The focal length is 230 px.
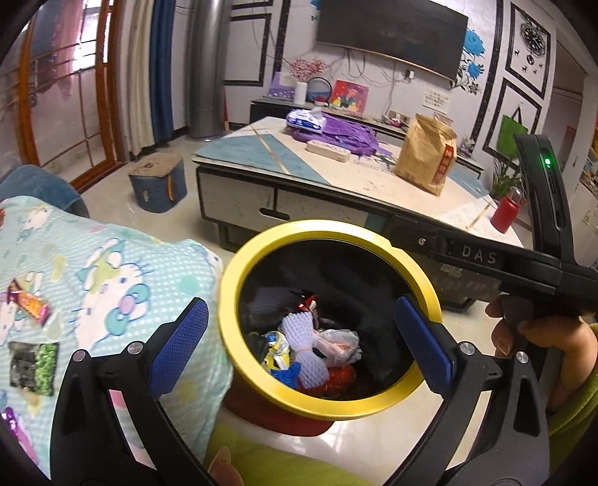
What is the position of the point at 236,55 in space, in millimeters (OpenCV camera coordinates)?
(-618, -1823, 1706)

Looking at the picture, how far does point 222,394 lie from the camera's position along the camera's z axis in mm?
163

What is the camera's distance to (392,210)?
2.030 ft

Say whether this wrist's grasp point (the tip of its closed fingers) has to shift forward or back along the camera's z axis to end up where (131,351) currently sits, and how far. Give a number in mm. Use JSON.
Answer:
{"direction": "back", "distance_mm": 71}

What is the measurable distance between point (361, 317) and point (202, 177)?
0.669 metres

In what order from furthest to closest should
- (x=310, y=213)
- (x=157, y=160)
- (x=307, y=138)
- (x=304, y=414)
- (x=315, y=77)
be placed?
(x=315, y=77)
(x=157, y=160)
(x=307, y=138)
(x=310, y=213)
(x=304, y=414)

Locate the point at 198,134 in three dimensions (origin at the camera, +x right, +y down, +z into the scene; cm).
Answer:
(-99.2, -102.8, 197.0)

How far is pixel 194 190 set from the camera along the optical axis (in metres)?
1.309

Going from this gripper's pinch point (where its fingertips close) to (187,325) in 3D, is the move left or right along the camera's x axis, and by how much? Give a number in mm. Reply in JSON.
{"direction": "left", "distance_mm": 50}

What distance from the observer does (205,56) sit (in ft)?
4.781

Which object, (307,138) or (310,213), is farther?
(307,138)

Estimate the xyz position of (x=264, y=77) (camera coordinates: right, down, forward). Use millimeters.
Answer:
(-335, -1575, 1844)

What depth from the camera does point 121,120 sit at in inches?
51.58

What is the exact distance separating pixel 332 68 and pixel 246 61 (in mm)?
852

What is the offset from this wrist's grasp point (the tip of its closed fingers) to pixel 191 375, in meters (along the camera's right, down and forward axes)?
(-0.077, 0.064, 0.000)

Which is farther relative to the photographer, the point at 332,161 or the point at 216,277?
the point at 332,161

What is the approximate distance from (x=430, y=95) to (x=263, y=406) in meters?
2.297

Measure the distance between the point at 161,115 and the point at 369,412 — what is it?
2255 millimetres

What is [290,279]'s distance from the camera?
38.2cm

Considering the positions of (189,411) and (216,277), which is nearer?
(189,411)

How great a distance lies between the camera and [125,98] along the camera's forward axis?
120.0cm

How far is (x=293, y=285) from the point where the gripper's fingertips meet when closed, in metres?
0.274

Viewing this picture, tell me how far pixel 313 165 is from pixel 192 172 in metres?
1.127

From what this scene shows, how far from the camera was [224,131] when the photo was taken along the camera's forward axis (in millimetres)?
2191

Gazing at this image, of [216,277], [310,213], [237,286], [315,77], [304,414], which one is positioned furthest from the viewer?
[315,77]

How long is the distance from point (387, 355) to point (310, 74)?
2.052m

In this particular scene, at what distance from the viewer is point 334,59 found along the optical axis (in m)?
1.558
